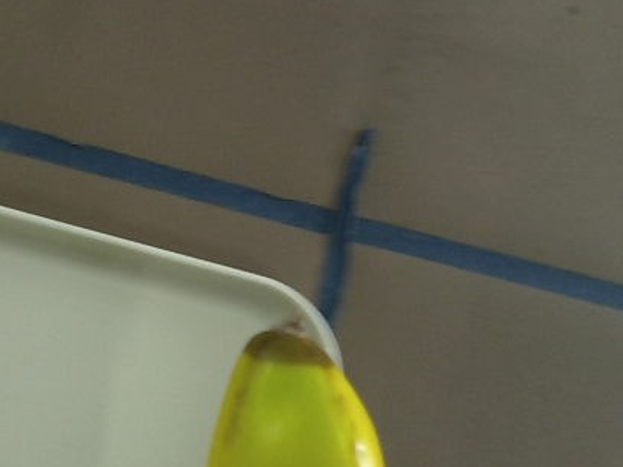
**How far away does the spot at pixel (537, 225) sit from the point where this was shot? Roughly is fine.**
Somewhere near 30 cm.

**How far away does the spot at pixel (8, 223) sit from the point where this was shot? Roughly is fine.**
Somewhere near 24 cm.

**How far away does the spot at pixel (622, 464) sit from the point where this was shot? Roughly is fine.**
Somewhere near 30 cm.

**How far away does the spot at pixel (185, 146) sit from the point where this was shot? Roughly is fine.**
Somewhere near 26 cm.

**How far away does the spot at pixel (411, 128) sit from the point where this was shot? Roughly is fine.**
Somewhere near 29 cm.

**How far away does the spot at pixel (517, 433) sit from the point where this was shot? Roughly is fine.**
Somewhere near 29 cm.

